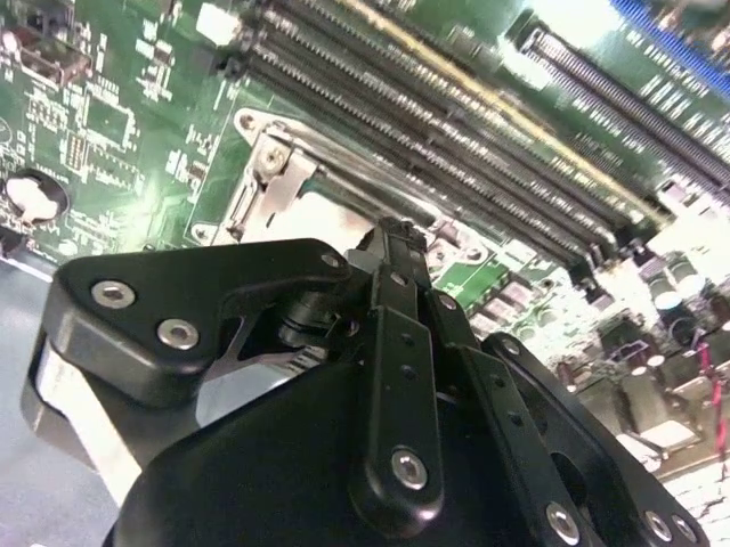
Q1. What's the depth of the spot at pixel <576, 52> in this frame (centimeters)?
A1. 11.7 centimeters

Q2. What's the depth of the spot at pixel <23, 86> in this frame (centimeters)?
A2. 15.7 centimeters

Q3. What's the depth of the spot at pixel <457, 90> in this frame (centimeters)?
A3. 13.4 centimeters

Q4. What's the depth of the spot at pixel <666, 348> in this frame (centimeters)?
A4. 18.6 centimeters

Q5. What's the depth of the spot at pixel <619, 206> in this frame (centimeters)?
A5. 14.8 centimeters

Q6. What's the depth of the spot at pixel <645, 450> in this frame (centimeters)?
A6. 18.5 centimeters

